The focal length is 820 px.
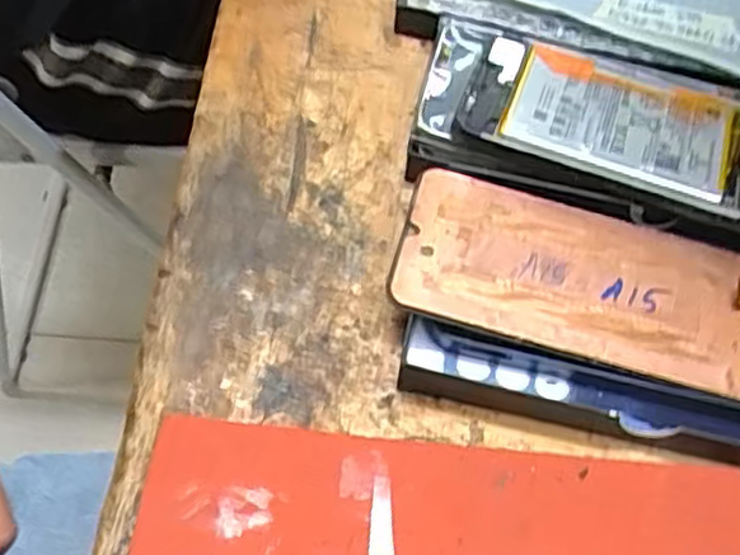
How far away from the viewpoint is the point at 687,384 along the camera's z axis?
0.289 m

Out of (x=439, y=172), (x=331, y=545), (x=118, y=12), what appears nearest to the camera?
(x=331, y=545)

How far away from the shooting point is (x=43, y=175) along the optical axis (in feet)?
3.977

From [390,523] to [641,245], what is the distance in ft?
0.500

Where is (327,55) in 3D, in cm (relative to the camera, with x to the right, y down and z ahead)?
(-2.0, -10.3, 40.6)

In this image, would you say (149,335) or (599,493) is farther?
(149,335)

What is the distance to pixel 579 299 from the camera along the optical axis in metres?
0.305

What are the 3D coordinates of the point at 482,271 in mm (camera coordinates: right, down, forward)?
(42, -1, 309)

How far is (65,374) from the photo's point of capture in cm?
109.2

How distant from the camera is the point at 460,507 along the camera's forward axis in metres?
0.262

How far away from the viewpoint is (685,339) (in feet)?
0.978

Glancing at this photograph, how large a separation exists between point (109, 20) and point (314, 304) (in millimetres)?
493

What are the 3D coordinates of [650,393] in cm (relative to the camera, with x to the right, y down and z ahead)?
(10.1, 4.2, 28.9)

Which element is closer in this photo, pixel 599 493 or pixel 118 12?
pixel 599 493

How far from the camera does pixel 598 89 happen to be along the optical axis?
35.9 centimetres

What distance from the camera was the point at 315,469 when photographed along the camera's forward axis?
0.264 metres

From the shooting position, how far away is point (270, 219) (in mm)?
340

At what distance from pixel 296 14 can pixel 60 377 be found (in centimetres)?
81.2

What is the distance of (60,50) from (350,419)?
0.501m

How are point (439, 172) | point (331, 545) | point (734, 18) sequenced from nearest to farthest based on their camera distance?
1. point (331, 545)
2. point (439, 172)
3. point (734, 18)

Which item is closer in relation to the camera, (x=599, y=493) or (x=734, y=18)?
(x=599, y=493)

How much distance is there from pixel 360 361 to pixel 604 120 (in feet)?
0.484

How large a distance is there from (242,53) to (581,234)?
7.22 inches
